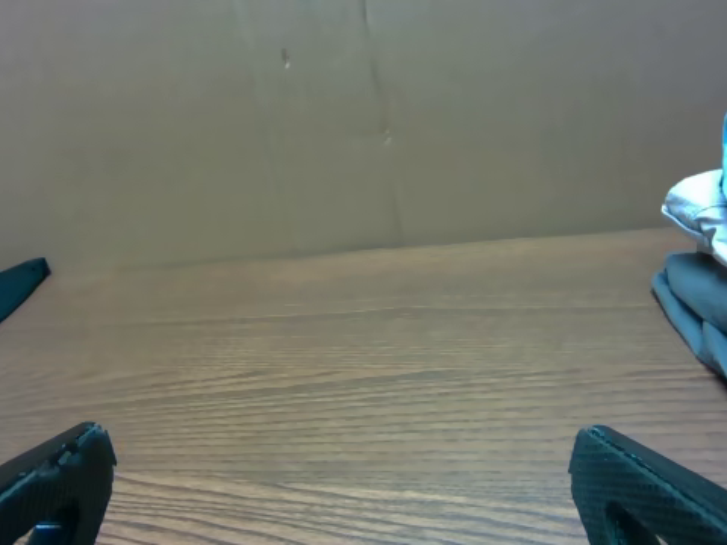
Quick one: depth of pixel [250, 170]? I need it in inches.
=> 25 inches.
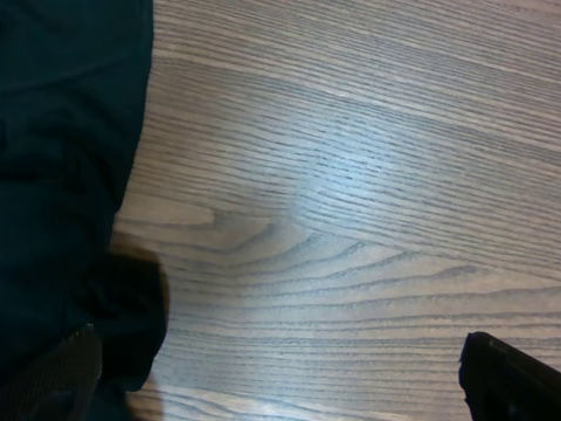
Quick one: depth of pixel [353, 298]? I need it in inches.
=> 10 inches.
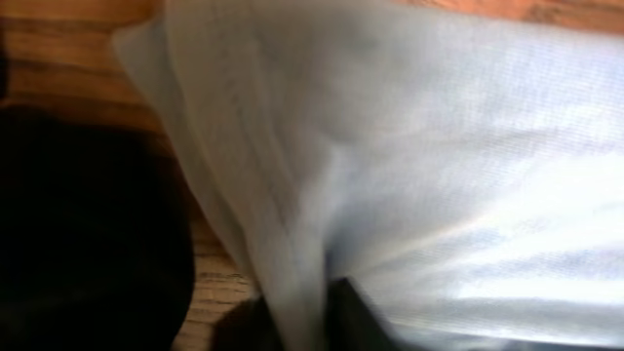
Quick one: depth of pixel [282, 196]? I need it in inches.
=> 4 inches.
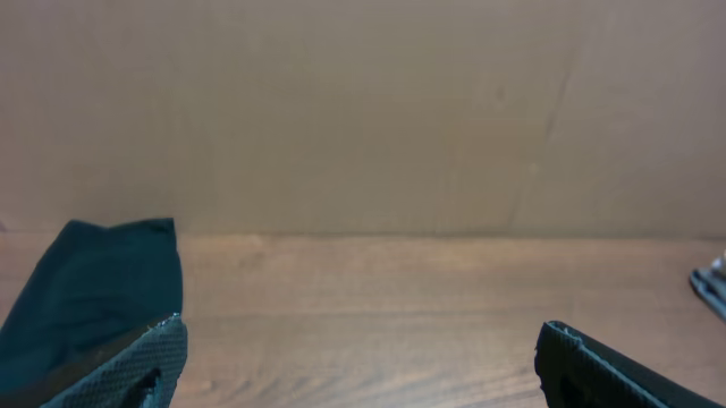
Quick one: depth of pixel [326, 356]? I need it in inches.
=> 17 inches.
